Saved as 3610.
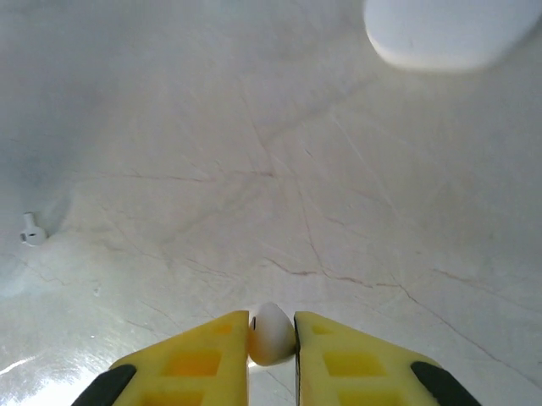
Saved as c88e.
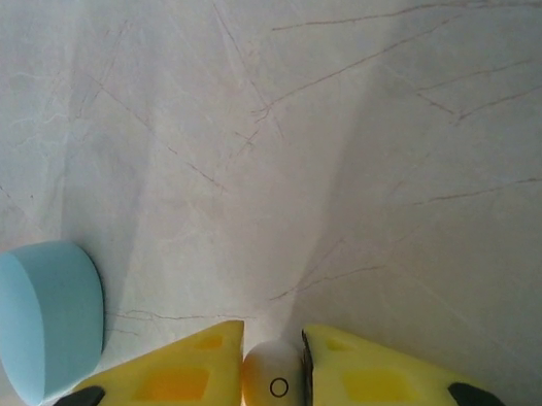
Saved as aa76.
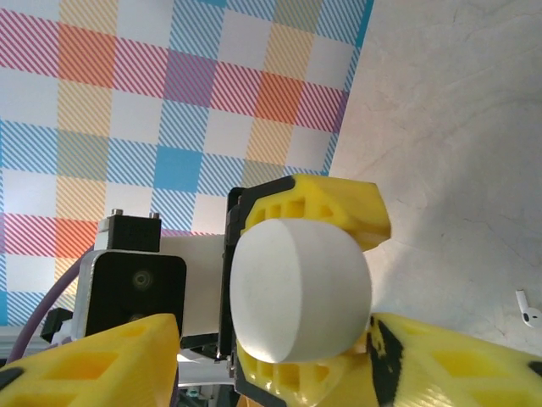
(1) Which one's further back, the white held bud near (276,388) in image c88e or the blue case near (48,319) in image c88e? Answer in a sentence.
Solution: It's the blue case.
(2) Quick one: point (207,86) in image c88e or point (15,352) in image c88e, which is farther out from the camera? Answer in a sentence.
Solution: The more distant is point (15,352) in image c88e.
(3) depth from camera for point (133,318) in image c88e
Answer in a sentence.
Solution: Its depth is about 14.0 centimetres.
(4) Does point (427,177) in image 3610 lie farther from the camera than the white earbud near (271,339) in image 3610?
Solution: Yes.
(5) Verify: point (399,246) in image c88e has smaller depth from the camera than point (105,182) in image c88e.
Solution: Yes.
